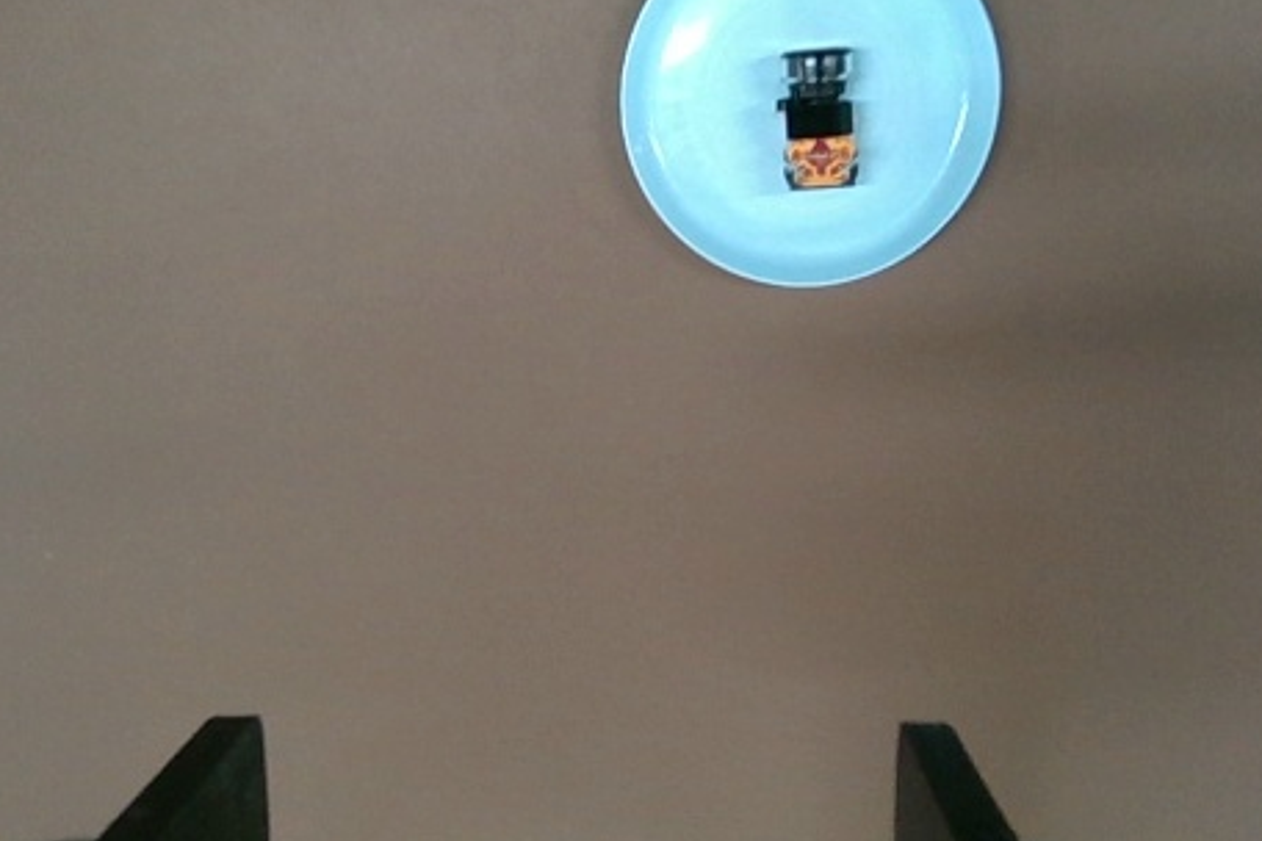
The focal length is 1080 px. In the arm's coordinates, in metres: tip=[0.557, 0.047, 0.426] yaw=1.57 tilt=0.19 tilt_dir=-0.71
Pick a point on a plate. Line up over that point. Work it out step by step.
Plate: at (698, 114)
Going straight down, the gripper lands at: (730, 307)
Error right in the picture ≈ -0.016 m
Error up in the picture ≈ 0.101 m
Picture right, in the arm's axes = (cos(yaw), sin(yaw)) = (cos(1.57), sin(1.57)) = (0.001, 1.000)
Picture up, in the arm's axes = (-sin(yaw), cos(yaw)) = (-1.000, 0.001)
Move = error right × picture right + error up × picture up = -0.016 × (0.001, 1.000) + 0.101 × (-1.000, 0.001) = (-0.101, -0.016) m
New position = tip + move = (0.557, 0.047) + (-0.101, -0.016) = (0.456, 0.031) m
Length of the move = √((-0.101)² + (-0.016)²) = 0.102 m
Already lined up (within 0.02 m)? 0.102 ≥ 0.02, so no
